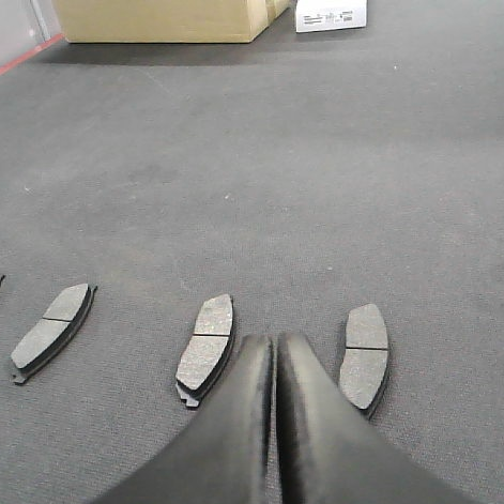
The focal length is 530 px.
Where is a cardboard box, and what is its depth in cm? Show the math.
Pixel: (87, 20)
Endpoints: (60, 21), (273, 21)
Size in the image = 273 - 60 = 213 px
Physical size: about 46.5 cm
Distance from the camera = focal length * physical size / size in the image = 530 * 46.5 / 213 = 115.7 cm
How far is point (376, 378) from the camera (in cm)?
38.7
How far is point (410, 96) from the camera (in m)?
0.78
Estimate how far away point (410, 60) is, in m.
0.89
